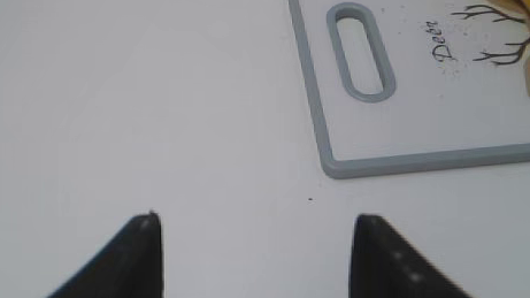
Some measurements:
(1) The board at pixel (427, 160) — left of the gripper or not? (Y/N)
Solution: N
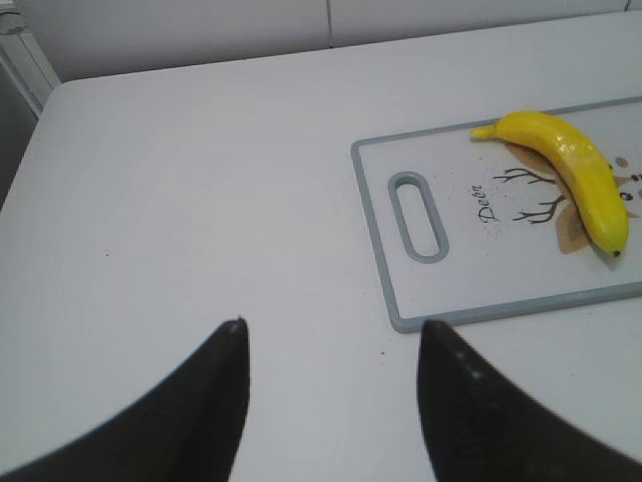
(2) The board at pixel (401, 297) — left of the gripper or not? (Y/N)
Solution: N
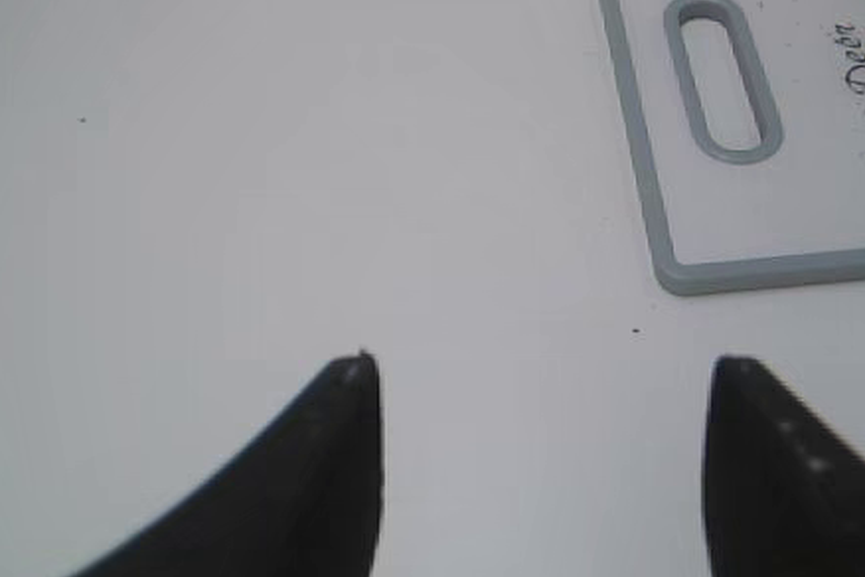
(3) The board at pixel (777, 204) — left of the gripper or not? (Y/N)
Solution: N
